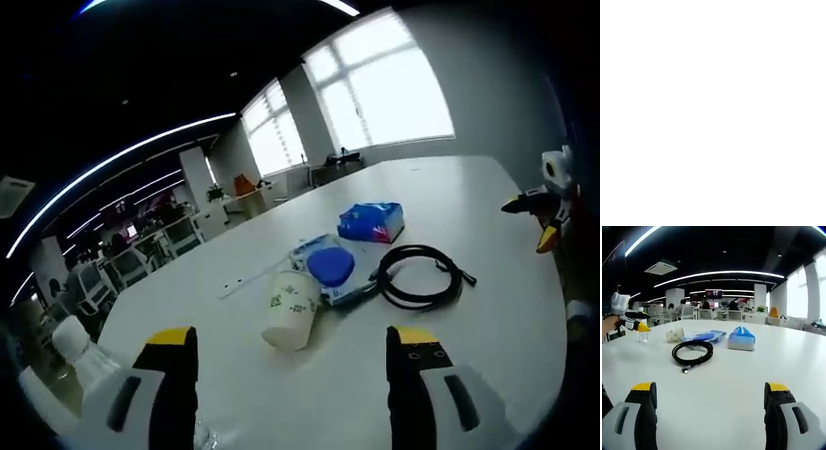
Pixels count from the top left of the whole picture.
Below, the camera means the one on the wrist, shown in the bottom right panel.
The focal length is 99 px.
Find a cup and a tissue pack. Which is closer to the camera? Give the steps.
Cup: pixel (674, 334), depth ≈ 42.8 cm
Tissue pack: pixel (741, 339), depth ≈ 34.6 cm
Compare the depths: 34.6 < 42.8
Closer: tissue pack
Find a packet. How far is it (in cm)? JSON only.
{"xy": [704, 336], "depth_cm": 44.3}
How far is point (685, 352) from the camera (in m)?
0.342
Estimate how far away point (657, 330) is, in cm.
70.8
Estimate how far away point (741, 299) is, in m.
4.861
